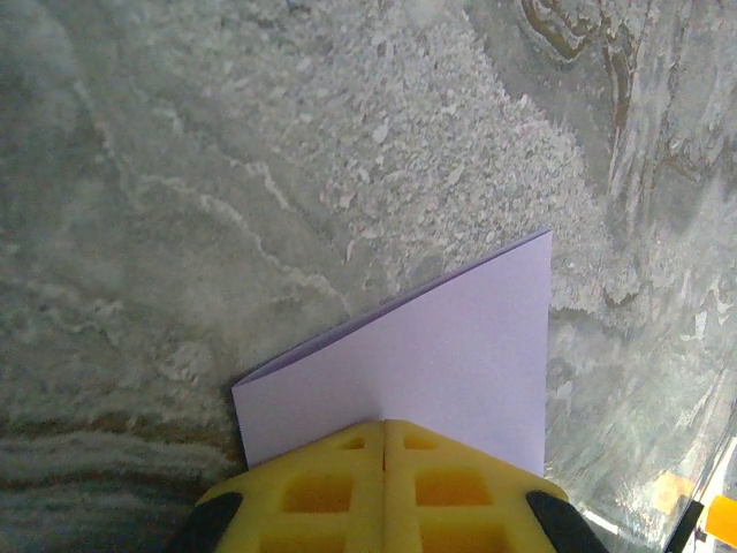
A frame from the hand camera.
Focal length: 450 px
1. What's the length of the vector from the surface at <238, 410> to the surface at <280, 139> in inches?
1.6 inches
2. What's the length of the vector from the surface at <341, 504> to the surface at <367, 505> in inches?
0.5 inches
3. What's the length of the vector from the surface at <504, 96> to the surface at <156, 476> in inches?
3.9 inches
4. Under 2 inches from the camera, the surface at <280, 139>? True or false?
false
